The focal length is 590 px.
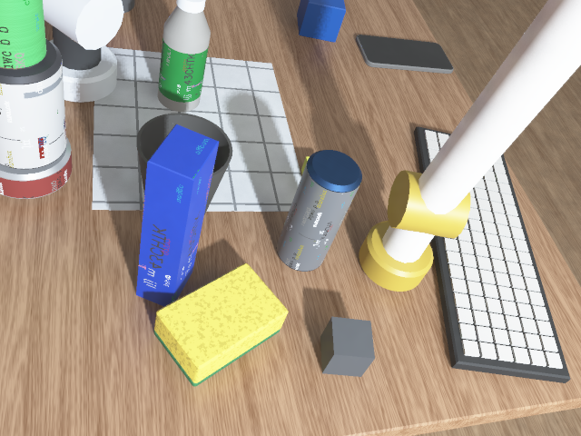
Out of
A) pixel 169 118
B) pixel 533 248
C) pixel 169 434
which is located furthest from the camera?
pixel 533 248

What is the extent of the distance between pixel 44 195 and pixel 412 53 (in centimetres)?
60.7

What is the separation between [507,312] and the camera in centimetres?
63.1

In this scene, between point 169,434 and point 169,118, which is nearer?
point 169,434

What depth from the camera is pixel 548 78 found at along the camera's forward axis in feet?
1.32

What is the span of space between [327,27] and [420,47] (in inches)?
6.65

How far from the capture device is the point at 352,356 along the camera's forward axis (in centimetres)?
52.8

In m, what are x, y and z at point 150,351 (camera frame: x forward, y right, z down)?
(0.528, -0.124, 0.117)

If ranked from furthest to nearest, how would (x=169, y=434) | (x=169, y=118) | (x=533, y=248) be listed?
(x=533, y=248), (x=169, y=118), (x=169, y=434)

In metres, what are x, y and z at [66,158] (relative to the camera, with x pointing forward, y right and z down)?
(0.602, -0.223, -0.059)

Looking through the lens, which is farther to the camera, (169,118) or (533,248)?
(533,248)

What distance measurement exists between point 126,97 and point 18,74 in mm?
229

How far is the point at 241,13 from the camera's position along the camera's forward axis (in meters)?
0.91

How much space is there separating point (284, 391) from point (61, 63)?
0.35 m

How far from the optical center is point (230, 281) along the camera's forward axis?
21.59 inches

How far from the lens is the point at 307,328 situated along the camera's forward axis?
0.58 metres

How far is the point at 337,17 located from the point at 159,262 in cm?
53.7

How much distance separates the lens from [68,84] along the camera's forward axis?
0.68 metres

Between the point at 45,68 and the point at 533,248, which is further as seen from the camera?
the point at 533,248

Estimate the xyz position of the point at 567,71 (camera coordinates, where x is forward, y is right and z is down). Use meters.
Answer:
(0.398, 0.190, -0.101)

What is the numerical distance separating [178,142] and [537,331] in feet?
1.43

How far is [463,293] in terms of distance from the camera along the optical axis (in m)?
0.64

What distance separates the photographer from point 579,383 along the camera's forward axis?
2.018 feet
